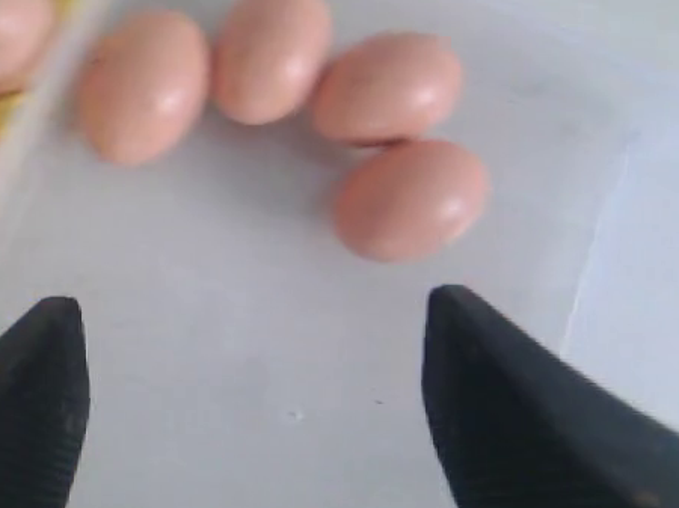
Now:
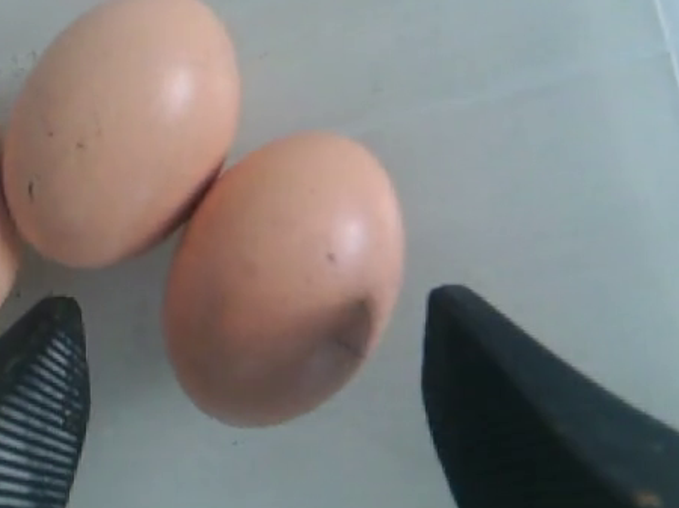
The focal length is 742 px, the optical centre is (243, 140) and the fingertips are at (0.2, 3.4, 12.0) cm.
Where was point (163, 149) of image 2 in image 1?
[398, 113]
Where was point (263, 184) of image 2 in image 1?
[437, 155]
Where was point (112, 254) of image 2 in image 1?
[340, 137]
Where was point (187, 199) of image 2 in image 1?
[388, 139]
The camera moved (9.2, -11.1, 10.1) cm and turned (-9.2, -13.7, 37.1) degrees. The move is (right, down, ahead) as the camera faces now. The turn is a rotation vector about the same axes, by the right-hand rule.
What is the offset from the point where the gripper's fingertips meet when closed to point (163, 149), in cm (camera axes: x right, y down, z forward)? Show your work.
Match in image 1: (398, 113)
Lens distortion: small
Corrected for the turn = (398, 113) rotated by (9.2, 13.7, -37.1) degrees = (497, -165)
Disparity in x = 497 − 163 = 334 px
Pixels from centre = 497 − 243 = 254 px
Depth = (focal length × move right − pixels from centre × move ahead) / disparity = (742 × 9.2 − 254 × 10.1) / 334 = (6826.4 − 2565.4) / 334 = 4261 / 334 = 12.8 cm
Right of the camera = (x − centre x) × depth / focal length = (163 − 243) × 12.8 / 742 = -1.4 cm
Down from the camera = (y − centre y) × depth / focal length = (149 − 140) × 12.8 / 742 = 0.2 cm
From the fingertips = (right, down, depth) − fingertips = (-1.4, 0.2, 12.8) − (0.2, 3.4, 12.0) = (-1.6, -3.2, 0.8) cm
Would the fingertips close on that exact spot? no
